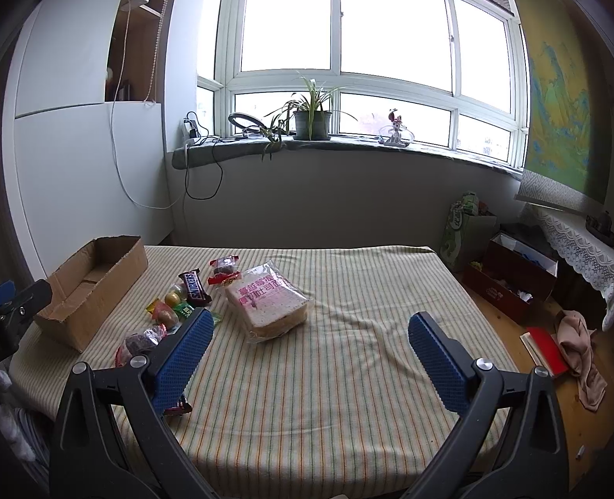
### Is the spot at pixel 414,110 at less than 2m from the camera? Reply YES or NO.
YES

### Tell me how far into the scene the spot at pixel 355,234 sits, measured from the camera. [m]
about 0.869m

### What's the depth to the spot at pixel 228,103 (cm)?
about 126.4cm

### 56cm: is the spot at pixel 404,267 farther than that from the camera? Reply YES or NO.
NO

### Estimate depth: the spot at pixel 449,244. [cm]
about 83.5cm

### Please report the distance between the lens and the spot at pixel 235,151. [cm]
about 74.6cm

